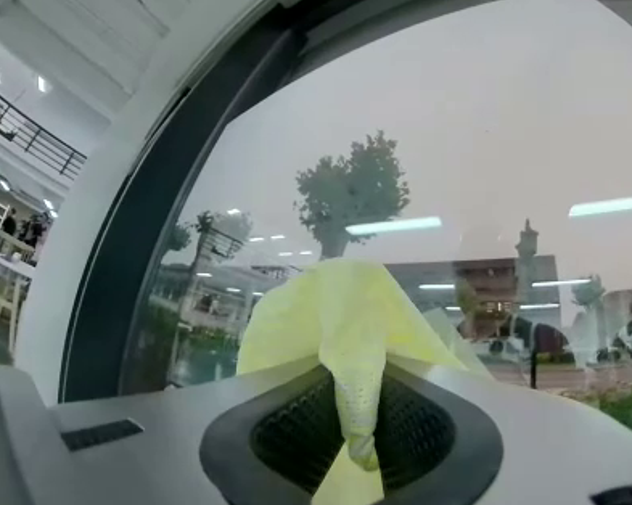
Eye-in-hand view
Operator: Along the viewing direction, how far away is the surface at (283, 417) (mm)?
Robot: Approximately 82 millimetres
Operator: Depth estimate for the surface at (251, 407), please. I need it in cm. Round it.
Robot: Approximately 8 centimetres
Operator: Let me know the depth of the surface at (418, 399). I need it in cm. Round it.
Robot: Approximately 8 centimetres
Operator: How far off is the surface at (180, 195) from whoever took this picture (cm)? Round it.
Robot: Approximately 63 centimetres
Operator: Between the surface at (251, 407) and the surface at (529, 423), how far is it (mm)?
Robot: Approximately 97 millimetres
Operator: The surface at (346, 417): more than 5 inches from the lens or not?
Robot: No
